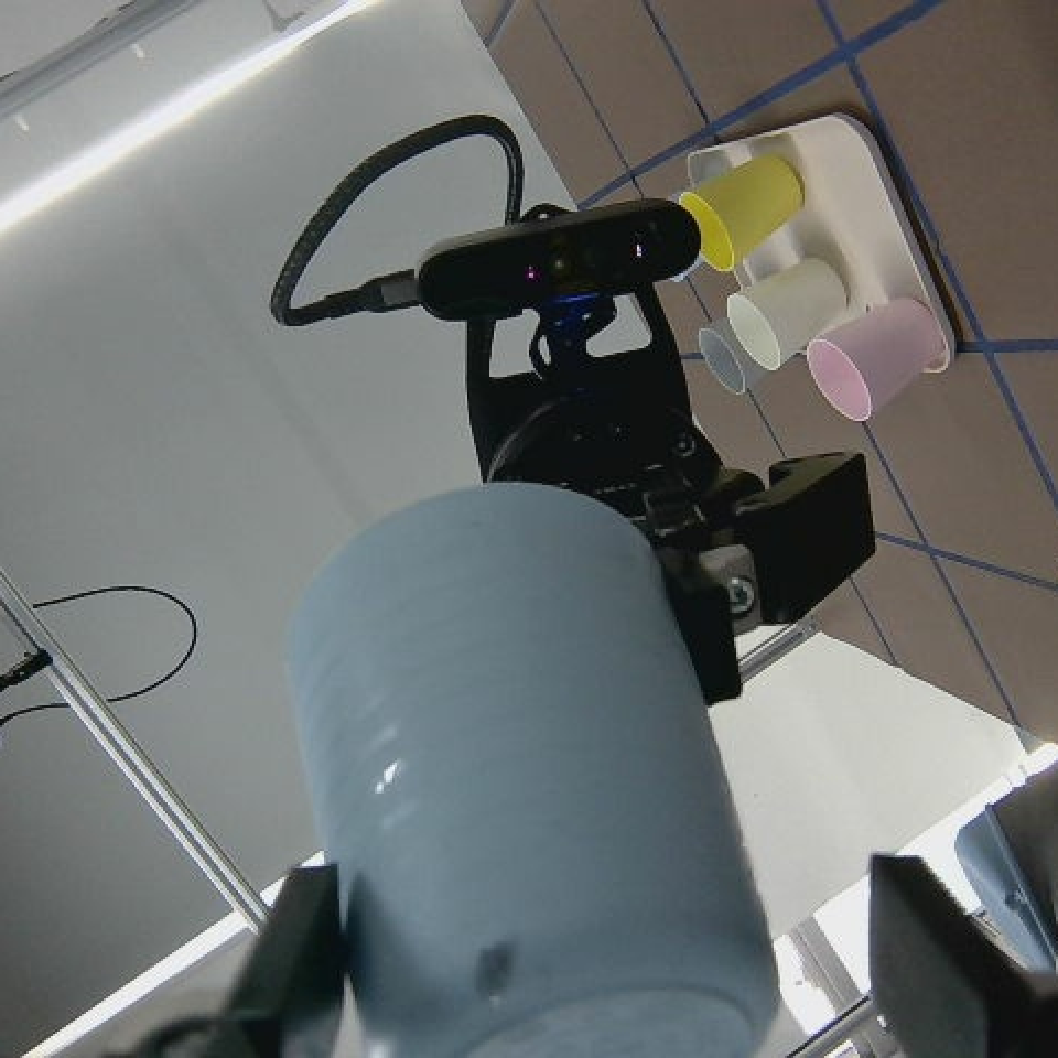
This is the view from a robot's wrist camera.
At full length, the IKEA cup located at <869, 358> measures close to 4.0 inches.
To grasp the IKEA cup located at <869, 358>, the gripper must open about 2.6 inches.
